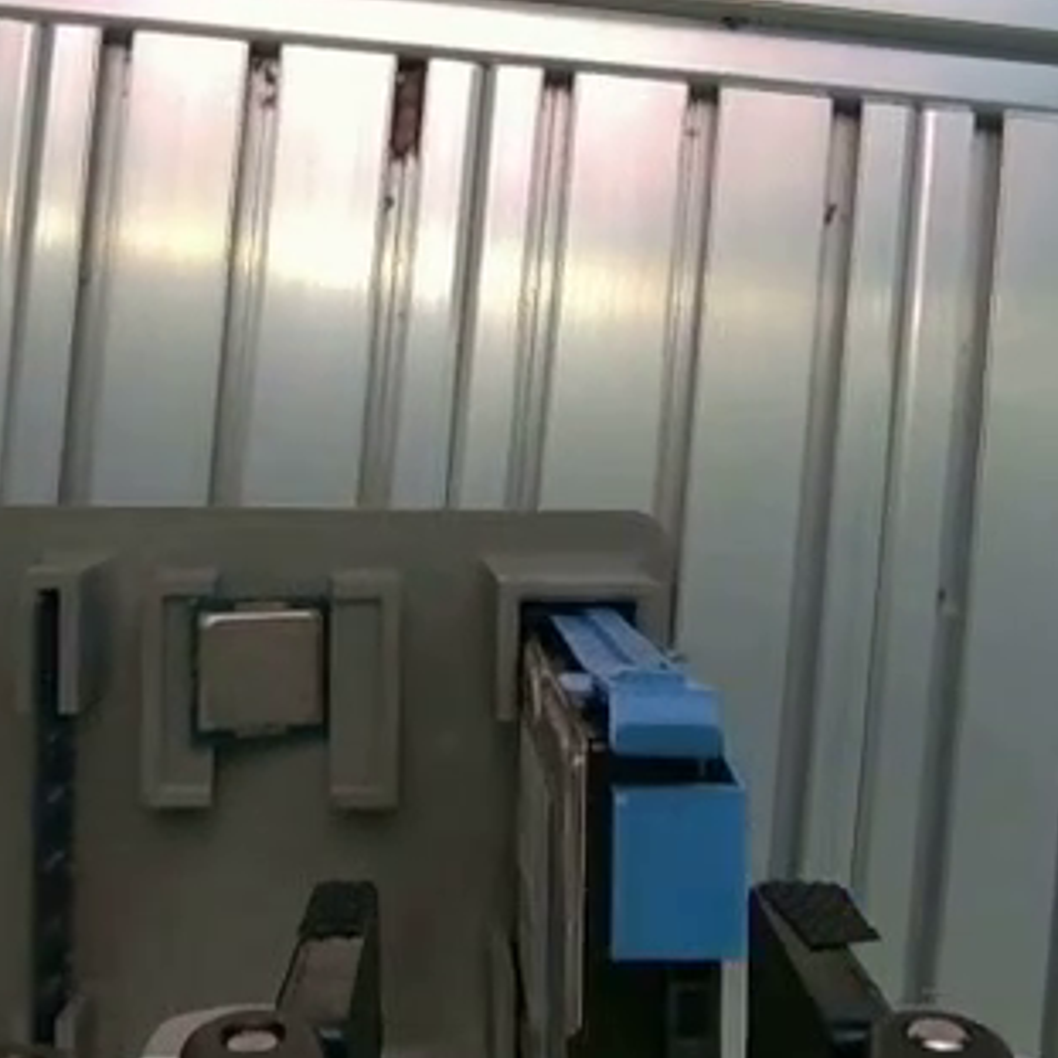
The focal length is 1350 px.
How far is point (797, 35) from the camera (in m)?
0.373
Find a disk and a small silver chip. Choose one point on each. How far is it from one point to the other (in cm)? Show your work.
Disk: pixel (651, 824), depth: about 20.4 cm
Small silver chip: pixel (256, 668), depth: about 34.3 cm
Offset in the image plane: about 8.3 cm
Depth offset = 34.3 - 20.4 = 13.9 cm
Distance = sqrt(offset in the image plane^2 + depth offset^2) = sqrt(8.3^2 + 13.9^2) = 16.2 cm
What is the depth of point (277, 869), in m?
0.351
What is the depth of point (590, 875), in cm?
20.8
